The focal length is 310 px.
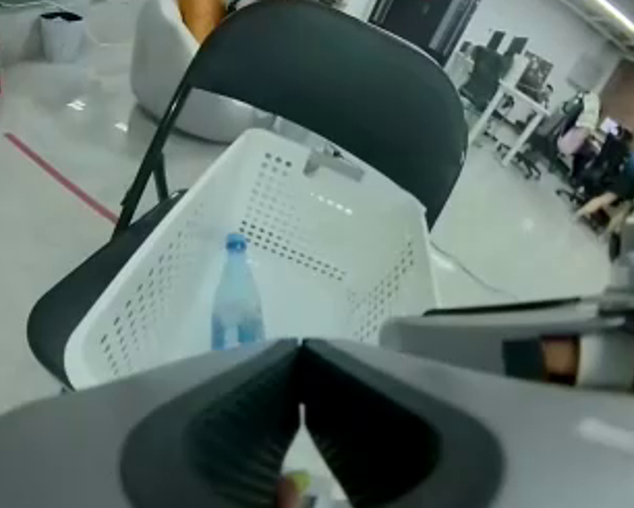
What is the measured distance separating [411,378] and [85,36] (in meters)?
2.27

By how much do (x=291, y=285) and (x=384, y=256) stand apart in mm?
157

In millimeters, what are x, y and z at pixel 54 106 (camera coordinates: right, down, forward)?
(-1206, -617, 1042)

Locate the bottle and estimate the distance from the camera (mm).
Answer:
(235,299), 383 mm

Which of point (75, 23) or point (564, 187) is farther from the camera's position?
point (564, 187)

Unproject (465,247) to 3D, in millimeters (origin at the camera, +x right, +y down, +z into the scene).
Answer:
(802, -13, 1639)

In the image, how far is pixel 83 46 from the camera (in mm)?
1334

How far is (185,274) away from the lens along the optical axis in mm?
340

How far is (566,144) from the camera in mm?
2752

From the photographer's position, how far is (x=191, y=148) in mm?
1266

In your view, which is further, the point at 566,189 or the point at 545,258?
the point at 566,189

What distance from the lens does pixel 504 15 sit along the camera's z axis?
12.185 ft

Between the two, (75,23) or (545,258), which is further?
(545,258)

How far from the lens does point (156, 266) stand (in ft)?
0.78

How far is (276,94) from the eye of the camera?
1.341 ft

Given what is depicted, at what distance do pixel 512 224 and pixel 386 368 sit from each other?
2.49 m

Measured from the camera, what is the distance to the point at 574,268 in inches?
83.20

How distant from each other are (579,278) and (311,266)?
97.48 inches
